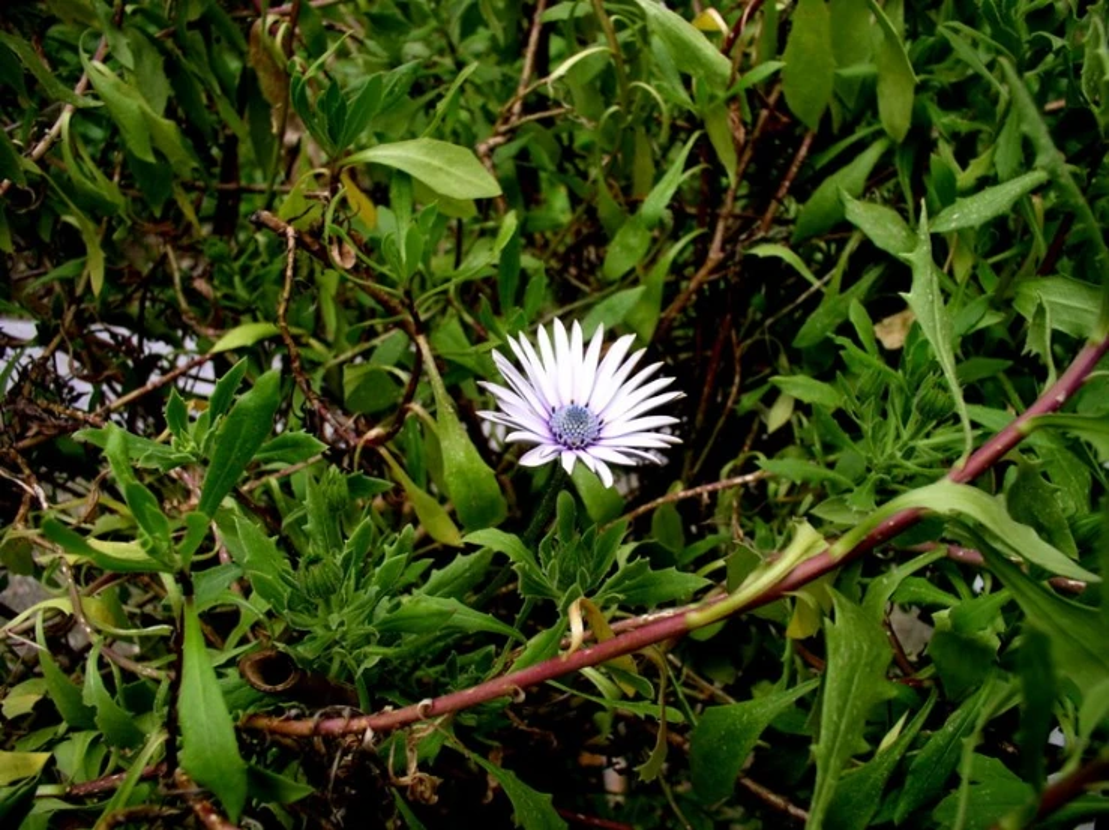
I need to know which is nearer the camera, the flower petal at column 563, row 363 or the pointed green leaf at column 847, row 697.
pointed green leaf

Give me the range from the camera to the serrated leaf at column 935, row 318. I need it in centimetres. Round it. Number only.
41

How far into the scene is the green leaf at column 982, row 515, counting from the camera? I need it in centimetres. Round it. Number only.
35

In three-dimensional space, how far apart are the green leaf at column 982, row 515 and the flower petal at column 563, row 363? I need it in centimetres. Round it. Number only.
16

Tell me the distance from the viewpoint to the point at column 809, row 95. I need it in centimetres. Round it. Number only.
49

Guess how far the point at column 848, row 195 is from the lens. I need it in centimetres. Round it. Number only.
49

